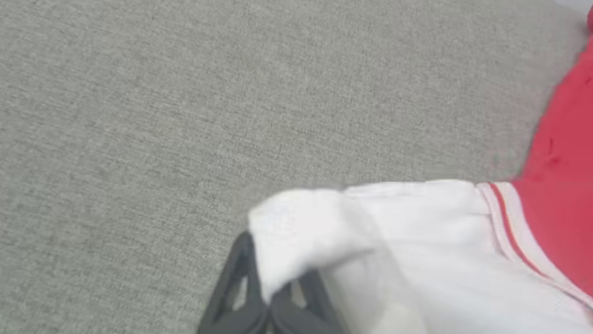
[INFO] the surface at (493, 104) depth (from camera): 27 centimeters
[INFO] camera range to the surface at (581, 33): 36 centimeters
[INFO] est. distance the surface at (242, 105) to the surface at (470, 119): 12 centimeters
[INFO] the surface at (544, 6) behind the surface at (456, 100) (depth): 12 centimeters
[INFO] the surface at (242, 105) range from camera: 22 centimeters
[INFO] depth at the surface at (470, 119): 25 centimeters
